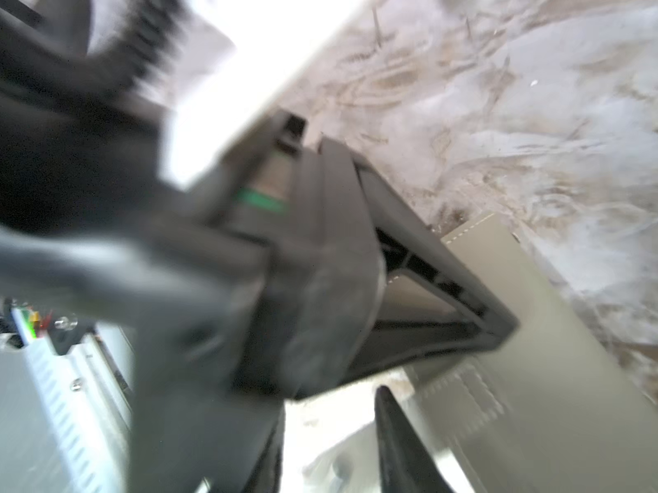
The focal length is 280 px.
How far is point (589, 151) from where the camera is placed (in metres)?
0.131

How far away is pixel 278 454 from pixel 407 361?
0.050 m

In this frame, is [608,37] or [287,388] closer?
[287,388]

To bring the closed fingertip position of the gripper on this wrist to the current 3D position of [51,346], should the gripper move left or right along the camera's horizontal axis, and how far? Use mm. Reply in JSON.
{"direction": "left", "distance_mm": 257}

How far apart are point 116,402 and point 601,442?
29.7cm

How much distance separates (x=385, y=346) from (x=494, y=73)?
152 millimetres

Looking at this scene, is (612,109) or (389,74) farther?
(389,74)

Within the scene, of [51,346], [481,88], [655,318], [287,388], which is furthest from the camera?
[51,346]

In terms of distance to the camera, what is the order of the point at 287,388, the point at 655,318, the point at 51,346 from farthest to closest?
the point at 51,346
the point at 655,318
the point at 287,388

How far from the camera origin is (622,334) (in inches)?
4.71

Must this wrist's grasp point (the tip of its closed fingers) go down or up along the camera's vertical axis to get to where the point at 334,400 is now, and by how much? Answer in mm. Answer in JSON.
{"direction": "down", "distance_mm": 34}

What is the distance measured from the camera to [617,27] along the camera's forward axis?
13.3cm

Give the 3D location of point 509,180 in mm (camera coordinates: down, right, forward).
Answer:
(-32, 93, 142)

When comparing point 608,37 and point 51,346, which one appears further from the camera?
point 51,346

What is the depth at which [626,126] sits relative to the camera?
0.418 ft

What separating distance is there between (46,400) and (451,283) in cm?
36.3

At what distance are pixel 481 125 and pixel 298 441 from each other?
0.199 meters

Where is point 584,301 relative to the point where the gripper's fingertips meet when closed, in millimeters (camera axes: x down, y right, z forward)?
(-26, 117, 31)

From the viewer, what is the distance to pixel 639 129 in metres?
0.125

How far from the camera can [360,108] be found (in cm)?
17.7

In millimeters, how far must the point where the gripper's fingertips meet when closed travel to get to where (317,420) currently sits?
84

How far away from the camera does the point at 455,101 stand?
15.6 cm

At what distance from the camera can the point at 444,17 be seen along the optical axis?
0.538ft

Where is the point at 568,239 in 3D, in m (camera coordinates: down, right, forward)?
(-0.003, 0.113, 0.130)

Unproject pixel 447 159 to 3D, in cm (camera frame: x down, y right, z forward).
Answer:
(-4.6, 6.6, 15.4)

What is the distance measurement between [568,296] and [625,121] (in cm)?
8.0

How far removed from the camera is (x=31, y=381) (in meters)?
0.267
